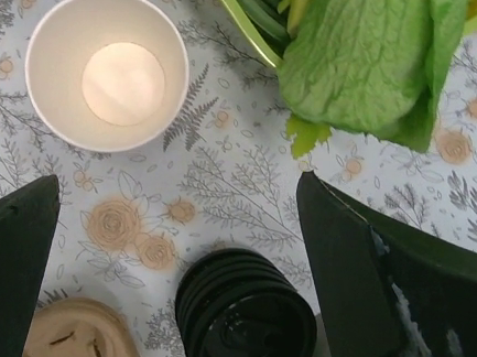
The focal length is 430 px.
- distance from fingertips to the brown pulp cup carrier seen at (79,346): 24 centimeters.
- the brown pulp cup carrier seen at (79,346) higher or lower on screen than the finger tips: Lower.
